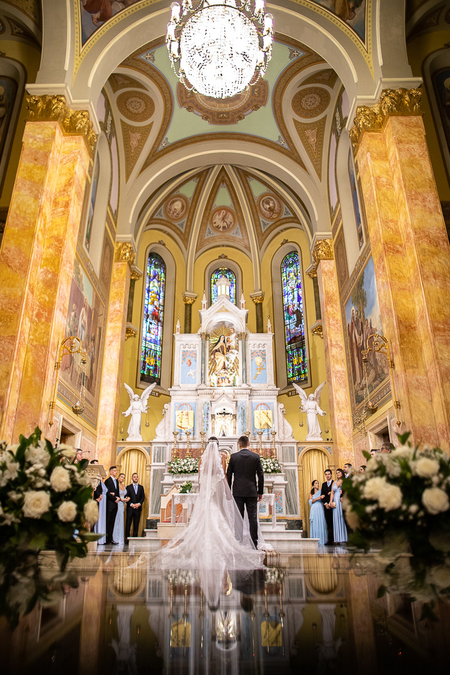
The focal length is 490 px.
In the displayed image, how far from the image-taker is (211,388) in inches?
658

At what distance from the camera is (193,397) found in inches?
659

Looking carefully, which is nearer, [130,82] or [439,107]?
[439,107]

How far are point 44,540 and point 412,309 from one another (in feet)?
24.2

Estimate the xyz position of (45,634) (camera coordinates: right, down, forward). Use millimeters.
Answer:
(-616, 1019, 1683)

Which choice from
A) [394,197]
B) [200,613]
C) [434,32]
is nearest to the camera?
[200,613]

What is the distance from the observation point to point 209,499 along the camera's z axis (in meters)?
6.39

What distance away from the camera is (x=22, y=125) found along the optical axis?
435 inches

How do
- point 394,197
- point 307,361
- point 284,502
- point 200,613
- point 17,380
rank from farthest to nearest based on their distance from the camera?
point 307,361
point 284,502
point 394,197
point 17,380
point 200,613

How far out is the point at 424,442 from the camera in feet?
23.8

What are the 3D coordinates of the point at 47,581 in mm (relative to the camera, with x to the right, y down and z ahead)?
(-1012, 1393, 2803)

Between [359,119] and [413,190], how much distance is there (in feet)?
7.74

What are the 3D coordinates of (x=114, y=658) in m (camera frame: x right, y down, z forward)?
(-0.34, 0.98, 1.49)

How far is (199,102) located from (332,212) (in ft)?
18.5

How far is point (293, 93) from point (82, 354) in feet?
34.6

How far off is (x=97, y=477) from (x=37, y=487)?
785cm

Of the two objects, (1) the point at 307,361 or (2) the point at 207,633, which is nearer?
(2) the point at 207,633

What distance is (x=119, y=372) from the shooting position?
14.7 metres

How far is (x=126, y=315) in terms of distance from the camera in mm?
16156

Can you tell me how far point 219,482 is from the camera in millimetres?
6535

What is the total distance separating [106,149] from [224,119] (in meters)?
4.37

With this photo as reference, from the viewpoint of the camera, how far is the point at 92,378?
13.0m
